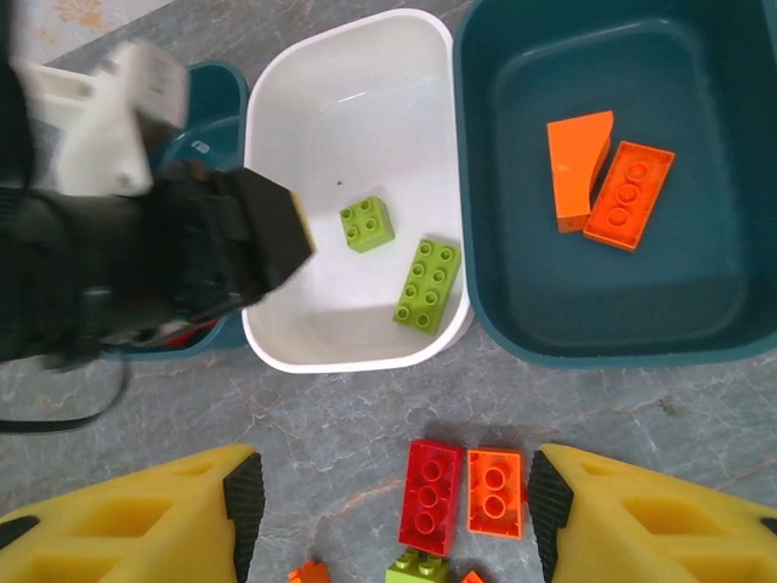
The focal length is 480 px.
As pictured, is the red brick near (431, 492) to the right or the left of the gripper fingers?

Right.

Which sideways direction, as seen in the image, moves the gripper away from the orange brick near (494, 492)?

Left.

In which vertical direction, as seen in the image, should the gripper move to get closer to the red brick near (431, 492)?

Down.

